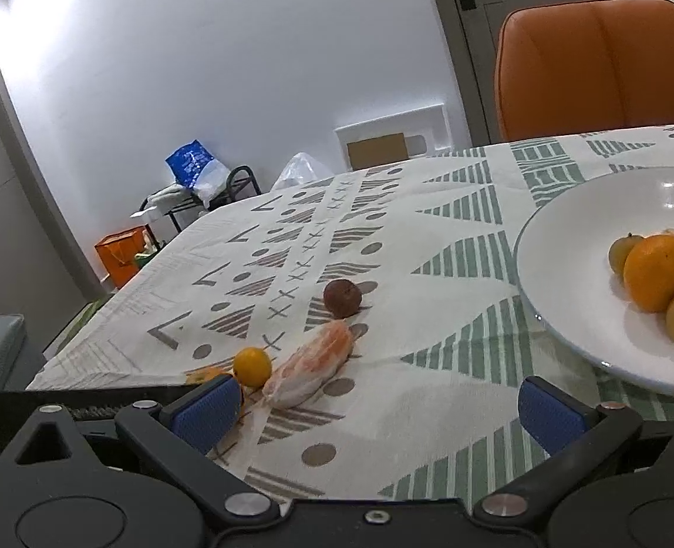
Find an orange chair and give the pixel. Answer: [617, 67]
